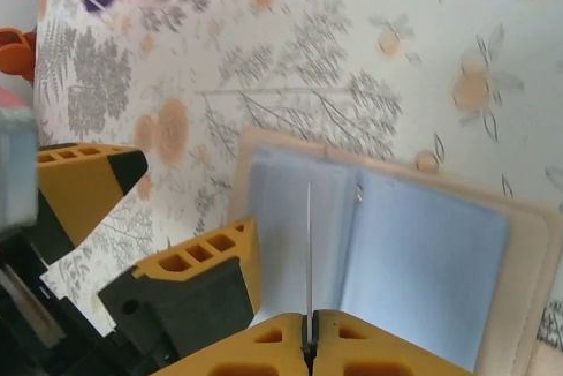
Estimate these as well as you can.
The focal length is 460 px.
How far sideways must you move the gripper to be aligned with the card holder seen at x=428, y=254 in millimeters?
right 44 mm
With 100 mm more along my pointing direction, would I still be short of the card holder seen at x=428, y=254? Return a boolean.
false
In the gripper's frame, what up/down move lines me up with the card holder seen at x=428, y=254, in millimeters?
down 30 mm
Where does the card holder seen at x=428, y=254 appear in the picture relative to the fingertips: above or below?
above
